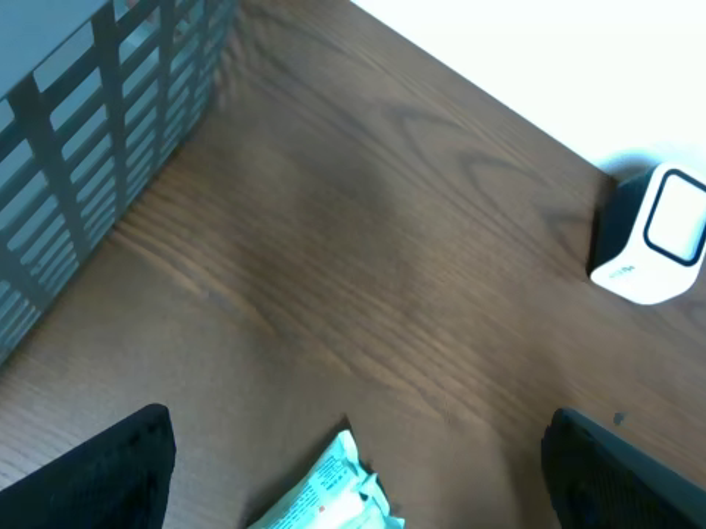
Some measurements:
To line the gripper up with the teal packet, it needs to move 0.4 in left.
